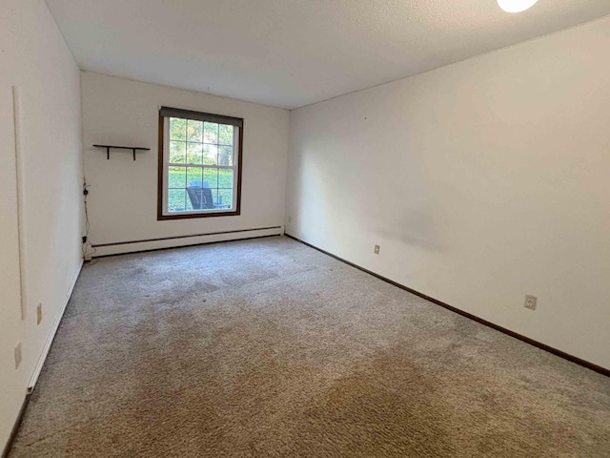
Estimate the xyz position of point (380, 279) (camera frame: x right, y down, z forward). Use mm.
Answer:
(946, 625, 3869)

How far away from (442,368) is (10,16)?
3.17 m

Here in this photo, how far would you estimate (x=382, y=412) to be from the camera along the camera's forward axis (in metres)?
1.71

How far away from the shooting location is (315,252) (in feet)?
16.0

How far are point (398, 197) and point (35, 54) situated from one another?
10.9 ft

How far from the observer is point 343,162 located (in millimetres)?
4406

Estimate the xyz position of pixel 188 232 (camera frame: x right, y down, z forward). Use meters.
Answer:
(-1.83, 0.05, 4.86)

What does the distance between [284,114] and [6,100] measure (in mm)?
4466

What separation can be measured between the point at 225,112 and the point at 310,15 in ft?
9.66

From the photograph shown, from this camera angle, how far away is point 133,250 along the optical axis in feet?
14.4

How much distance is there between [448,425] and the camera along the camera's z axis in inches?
65.1

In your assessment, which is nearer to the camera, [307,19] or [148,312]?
[307,19]

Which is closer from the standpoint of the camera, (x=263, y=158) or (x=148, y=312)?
(x=148, y=312)

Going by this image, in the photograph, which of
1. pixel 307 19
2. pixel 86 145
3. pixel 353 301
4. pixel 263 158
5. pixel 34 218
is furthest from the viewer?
pixel 263 158

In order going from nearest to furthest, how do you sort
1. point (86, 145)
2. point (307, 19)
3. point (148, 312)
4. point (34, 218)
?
point (34, 218)
point (307, 19)
point (148, 312)
point (86, 145)

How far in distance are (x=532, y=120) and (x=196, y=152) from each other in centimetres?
421

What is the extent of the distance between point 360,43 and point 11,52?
2.32m

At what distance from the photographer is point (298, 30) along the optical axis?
2.45 metres

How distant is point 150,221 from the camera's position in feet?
14.7

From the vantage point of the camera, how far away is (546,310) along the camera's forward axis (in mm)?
2463

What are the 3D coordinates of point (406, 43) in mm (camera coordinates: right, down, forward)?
(849, -1551, 2594)

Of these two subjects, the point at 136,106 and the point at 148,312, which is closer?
the point at 148,312

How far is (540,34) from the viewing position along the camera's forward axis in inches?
92.4
